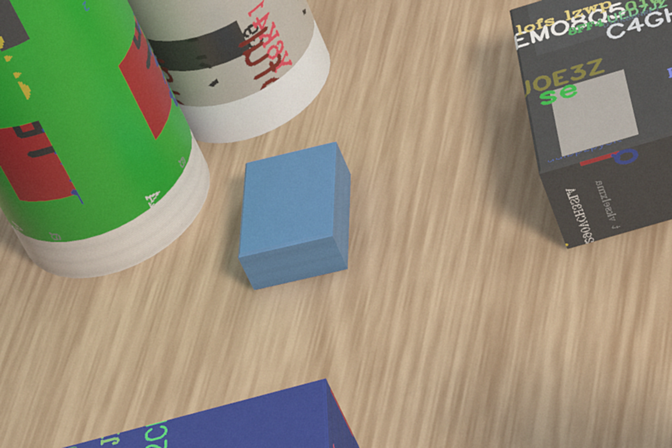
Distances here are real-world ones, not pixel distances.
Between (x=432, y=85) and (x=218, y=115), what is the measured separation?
0.209 ft

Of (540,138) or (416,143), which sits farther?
(416,143)

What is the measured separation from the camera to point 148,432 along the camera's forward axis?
0.554 m

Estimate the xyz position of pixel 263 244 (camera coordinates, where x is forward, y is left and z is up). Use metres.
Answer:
(0.694, 0.020, -0.006)

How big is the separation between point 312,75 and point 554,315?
0.134m

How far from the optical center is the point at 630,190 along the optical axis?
0.661 m

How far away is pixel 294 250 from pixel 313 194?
0.063 ft

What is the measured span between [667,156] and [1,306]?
0.669 feet

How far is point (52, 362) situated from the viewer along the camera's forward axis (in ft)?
2.328

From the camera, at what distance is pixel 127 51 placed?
2.299 feet

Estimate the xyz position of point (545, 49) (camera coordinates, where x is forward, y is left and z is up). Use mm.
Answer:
(690, -57, 48)

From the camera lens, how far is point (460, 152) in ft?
2.354

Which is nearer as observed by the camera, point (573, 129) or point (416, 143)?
point (573, 129)

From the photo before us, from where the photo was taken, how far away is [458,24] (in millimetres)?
761

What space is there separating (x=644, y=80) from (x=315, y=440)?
0.178 meters

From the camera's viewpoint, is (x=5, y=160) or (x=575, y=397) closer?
(x=575, y=397)

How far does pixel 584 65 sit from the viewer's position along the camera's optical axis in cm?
68.0

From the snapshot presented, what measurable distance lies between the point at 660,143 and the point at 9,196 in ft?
0.618

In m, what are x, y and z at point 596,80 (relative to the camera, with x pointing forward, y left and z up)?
(0.674, -0.069, 0.038)

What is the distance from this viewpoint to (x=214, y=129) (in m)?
0.753

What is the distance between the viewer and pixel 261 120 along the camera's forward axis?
29.53 inches
